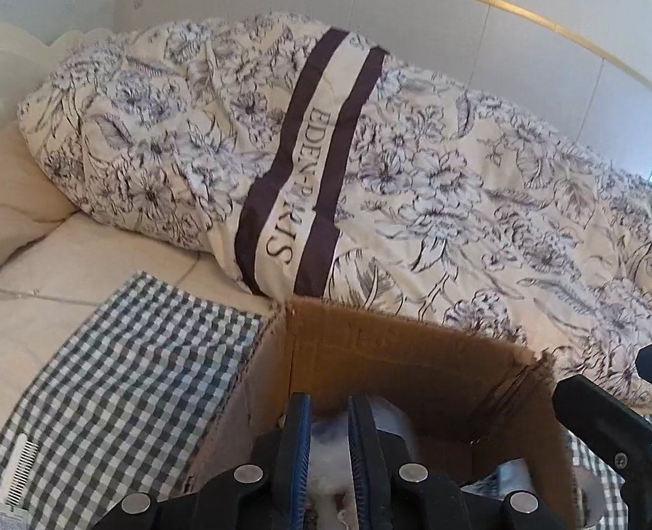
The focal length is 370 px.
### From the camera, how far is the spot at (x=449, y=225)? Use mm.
543

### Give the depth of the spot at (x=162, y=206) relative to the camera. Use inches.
18.3

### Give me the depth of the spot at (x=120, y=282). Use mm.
459

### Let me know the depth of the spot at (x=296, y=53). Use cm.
59.2

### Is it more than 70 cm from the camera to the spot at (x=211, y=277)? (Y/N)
N

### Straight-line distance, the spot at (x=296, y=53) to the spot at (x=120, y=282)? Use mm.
492

